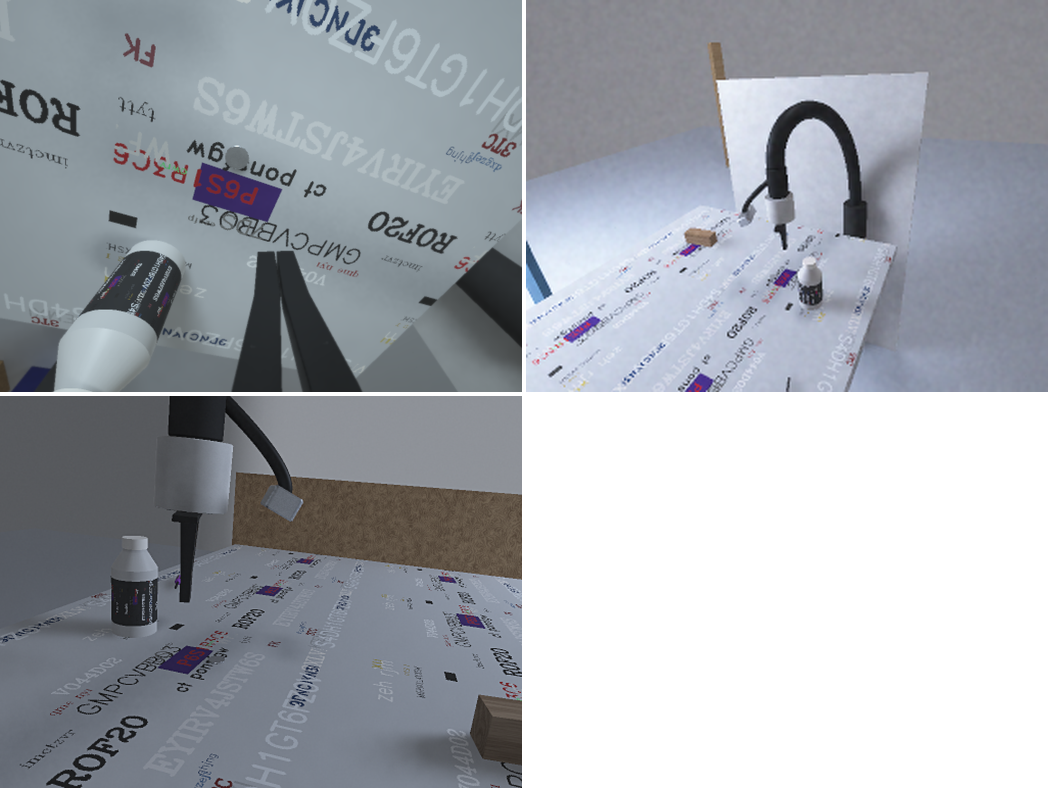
Q1. How much further from the camera does point <216, 247> appear to be than the bottle @ <117, 329>?
A1. About 7.8 centimetres

Q2. Which one is less deep in the scene, point <347, 261> or the coin @ <237, 157>?
A2. The coin @ <237, 157>

Q3. What's the distance to point <214, 236> from the camera position?
A3. About 20.7 centimetres

Q4. Find the distance between the bottle @ <117, 329> and the coin @ <237, 157>.
A4. About 13.8 centimetres

Q5. Depth to point <309, 241>, please.
A5. About 21.2 centimetres

Q6. Can you tell me which is farther away, point <219, 242> or point <114, 83>?
A6. Point <219, 242>

Q7. So how far away from us is point <142, 267> in this picture?
A7. About 17.7 centimetres

Q8. How far are point <347, 261> and point <219, 242> from each other?
A8. About 13.4 centimetres

